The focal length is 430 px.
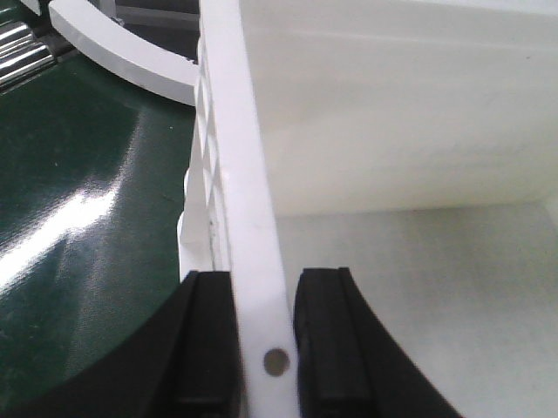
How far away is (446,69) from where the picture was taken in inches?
8.35

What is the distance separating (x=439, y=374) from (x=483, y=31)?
24.9 cm

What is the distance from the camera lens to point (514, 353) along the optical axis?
35.3 centimetres

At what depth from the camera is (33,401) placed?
64 mm

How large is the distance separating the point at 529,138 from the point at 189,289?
0.932ft

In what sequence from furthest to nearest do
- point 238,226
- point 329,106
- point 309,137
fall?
point 309,137 > point 329,106 > point 238,226

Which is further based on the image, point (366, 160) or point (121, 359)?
point (366, 160)

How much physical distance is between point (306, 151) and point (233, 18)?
0.12m

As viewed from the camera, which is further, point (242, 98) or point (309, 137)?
point (309, 137)

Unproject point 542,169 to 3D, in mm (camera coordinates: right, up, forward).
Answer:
(227, 19, 362)

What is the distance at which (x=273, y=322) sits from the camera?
0.10m

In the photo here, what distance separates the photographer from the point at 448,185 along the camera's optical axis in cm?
35.7

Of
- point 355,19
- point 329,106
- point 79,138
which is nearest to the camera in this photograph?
point 355,19

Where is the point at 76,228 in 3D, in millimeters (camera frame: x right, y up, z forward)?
(-170, -33, 383)

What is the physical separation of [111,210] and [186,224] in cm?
11.3

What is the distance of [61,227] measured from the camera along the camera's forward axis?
381 millimetres

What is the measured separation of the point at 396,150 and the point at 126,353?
0.24 m

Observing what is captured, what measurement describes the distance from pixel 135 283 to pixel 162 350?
0.31 m

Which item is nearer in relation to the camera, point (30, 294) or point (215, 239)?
point (215, 239)

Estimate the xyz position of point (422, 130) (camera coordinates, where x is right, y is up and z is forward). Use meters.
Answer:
(0.091, 0.037, 0.258)

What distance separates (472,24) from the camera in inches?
7.98

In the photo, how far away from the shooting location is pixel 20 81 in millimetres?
460

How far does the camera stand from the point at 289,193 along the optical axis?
0.33 meters
